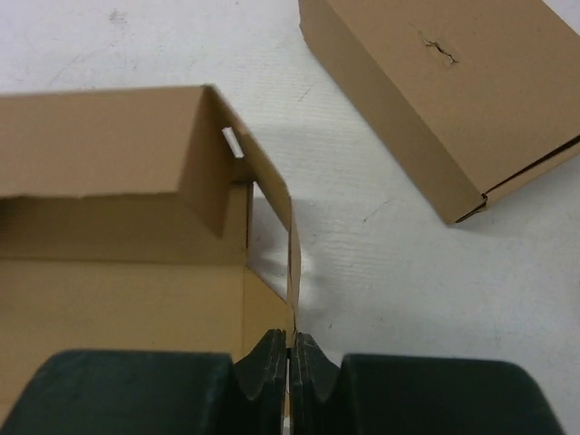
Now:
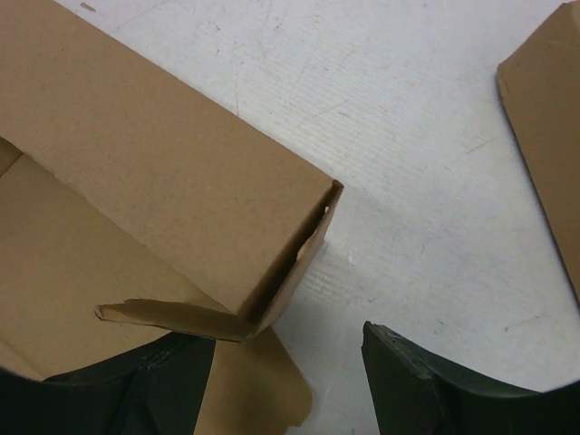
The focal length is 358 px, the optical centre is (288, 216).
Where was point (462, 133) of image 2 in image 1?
[291, 88]
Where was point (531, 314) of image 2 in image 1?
[380, 201]
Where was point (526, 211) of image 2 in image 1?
[356, 126]
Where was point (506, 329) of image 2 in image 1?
[364, 220]
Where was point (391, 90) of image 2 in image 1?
[230, 78]
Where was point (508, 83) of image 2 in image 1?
[306, 36]
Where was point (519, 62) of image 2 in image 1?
[302, 19]
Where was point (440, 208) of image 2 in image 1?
[290, 151]
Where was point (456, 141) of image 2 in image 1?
[288, 96]
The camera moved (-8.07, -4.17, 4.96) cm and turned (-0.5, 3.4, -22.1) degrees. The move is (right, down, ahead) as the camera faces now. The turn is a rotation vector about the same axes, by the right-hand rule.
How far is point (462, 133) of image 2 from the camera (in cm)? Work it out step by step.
Same point in image 1: (291, 88)
Lens distortion: small
With the camera's turn undone = (291, 88) rotated by (0.5, -3.4, 22.1) degrees = (319, 91)
Disparity in x = 319 − 462 = -143 px
Pixels from centre = 319 − 288 = 31 px
Depth = (focal length × move right − pixels from centre × move ahead) / disparity = (358 × (-8.07) − 31 × 4.96) / (-143) = (-2889.06 − 153.76) / (-143) = -3042.82 / (-143) = 21.3 cm
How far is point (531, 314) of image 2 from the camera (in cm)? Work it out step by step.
Same point in image 1: (380, 201)
Lens distortion: small
With the camera's turn undone = (380, 201) rotated by (0.5, -3.4, 22.1) degrees = (358, 229)
Disparity in x = 358 − 531 = -173 px
Pixels from centre = 358 − 288 = 70 px
Depth = (focal length × move right − pixels from centre × move ahead) / disparity = (358 × (-8.07) − 70 × 4.96) / (-173) = (-2889.06 − 347.2) / (-173) = -3236.26 / (-173) = 18.7 cm
